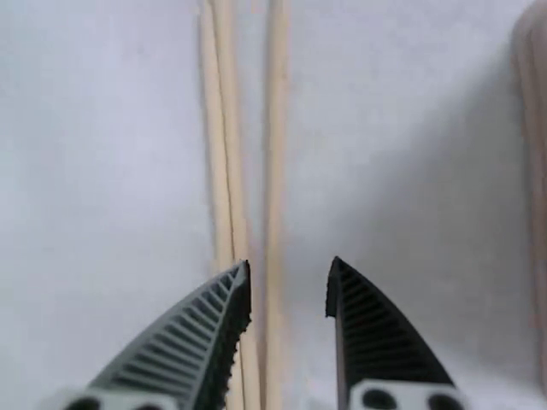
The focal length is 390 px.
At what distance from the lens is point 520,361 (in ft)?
0.492

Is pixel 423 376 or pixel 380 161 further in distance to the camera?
pixel 380 161

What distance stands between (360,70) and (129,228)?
0.364 ft

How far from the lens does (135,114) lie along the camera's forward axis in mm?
154

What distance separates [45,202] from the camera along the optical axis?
16.3 centimetres

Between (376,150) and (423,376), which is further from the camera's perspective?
(376,150)

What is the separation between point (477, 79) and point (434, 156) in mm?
30

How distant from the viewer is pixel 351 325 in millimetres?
101

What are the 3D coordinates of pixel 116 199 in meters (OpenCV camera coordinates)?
(-0.062, -0.001, 0.161)

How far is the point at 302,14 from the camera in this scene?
139 millimetres

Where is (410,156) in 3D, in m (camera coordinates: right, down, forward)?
(0.053, -0.017, 0.144)

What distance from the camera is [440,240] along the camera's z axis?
0.146 m

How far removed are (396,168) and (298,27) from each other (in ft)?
0.205

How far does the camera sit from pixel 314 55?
0.141 metres

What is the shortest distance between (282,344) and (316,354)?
15 mm

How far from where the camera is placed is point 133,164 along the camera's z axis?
0.519 ft

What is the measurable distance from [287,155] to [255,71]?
0.033 m

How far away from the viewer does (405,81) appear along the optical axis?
0.140 meters

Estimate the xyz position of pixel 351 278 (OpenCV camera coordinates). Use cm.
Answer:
(2.6, 2.3, 11.8)

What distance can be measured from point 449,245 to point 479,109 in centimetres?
5.0
